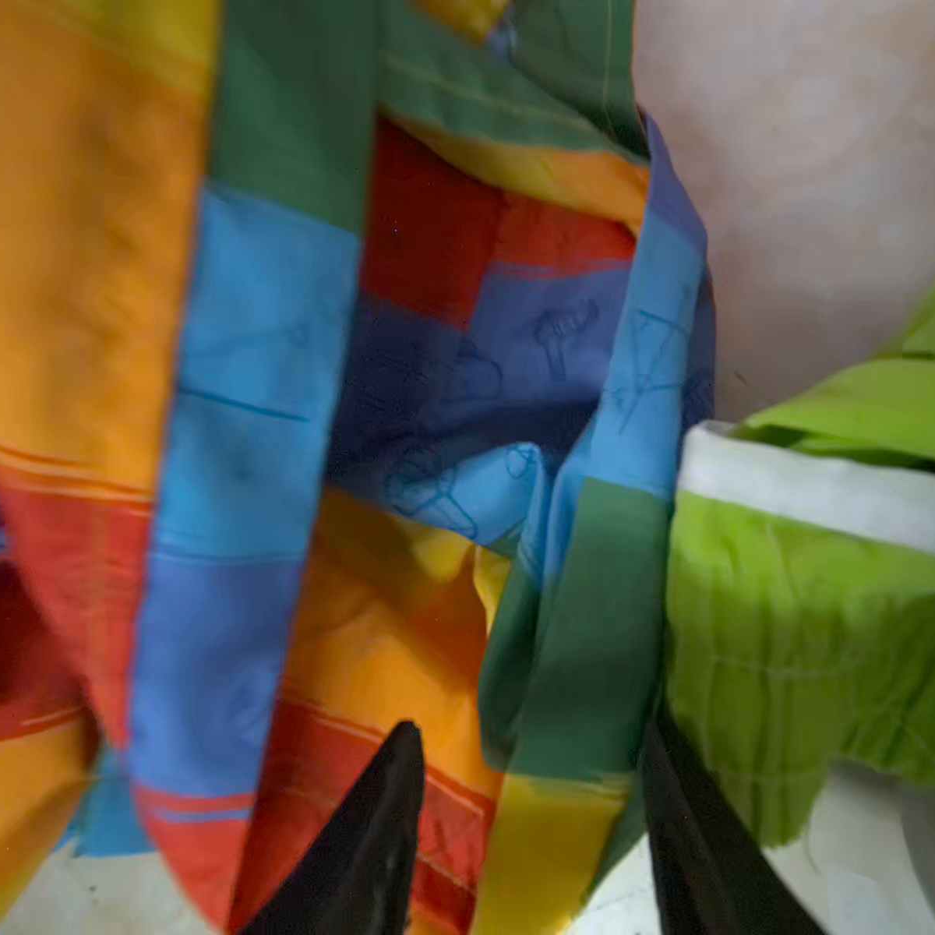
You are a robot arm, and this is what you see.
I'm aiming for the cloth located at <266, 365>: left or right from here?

left

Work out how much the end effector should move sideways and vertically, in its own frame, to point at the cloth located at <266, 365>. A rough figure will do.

left: 4 cm; up: 6 cm

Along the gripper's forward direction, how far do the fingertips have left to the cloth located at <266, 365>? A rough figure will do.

2 cm

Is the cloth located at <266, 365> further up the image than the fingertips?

yes

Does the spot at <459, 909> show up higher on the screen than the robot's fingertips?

no

